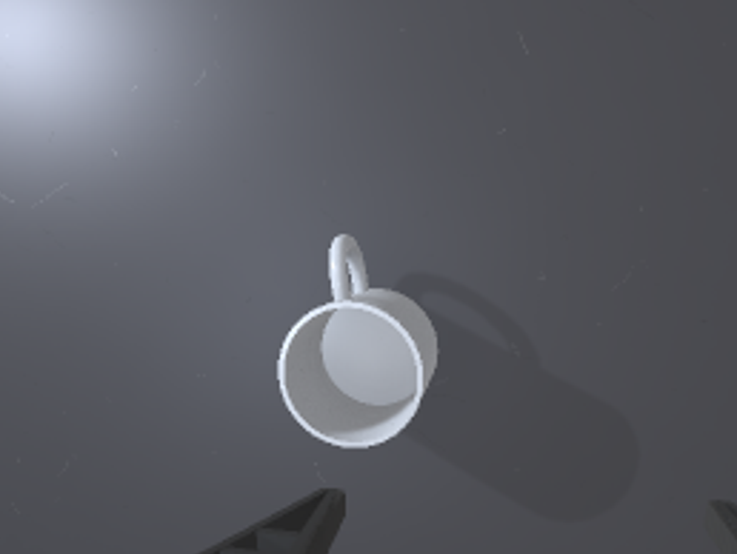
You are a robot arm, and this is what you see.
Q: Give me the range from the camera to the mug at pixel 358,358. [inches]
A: 17.1 in.
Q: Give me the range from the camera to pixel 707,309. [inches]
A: 15.4 in.
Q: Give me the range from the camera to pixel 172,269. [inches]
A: 18.2 in.
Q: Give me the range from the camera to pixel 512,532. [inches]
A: 16.8 in.
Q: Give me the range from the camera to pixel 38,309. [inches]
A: 19.3 in.
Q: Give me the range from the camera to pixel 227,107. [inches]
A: 17.6 in.
